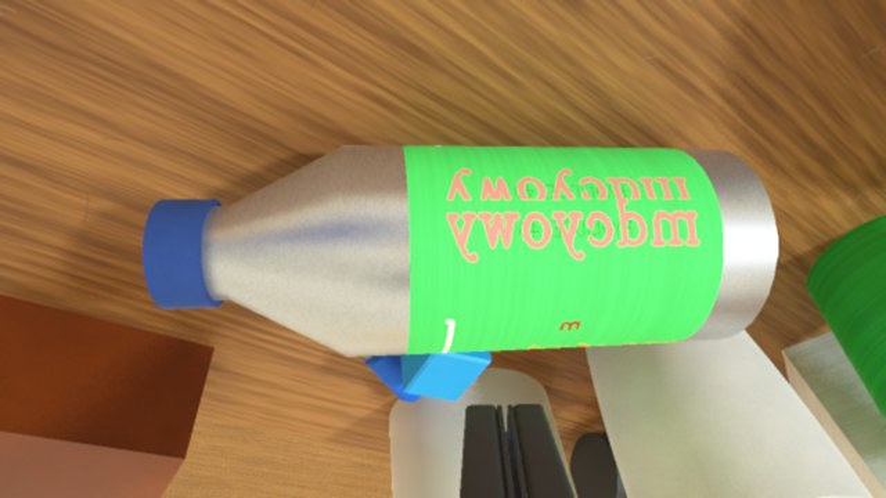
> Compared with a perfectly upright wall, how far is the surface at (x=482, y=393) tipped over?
About 0 degrees
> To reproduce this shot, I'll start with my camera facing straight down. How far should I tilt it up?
About 43 degrees
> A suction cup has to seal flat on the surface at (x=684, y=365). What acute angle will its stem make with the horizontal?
About 4 degrees
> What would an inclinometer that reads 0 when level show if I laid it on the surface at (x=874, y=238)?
About 82 degrees
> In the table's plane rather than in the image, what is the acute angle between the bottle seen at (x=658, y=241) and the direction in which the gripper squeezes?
About 6 degrees
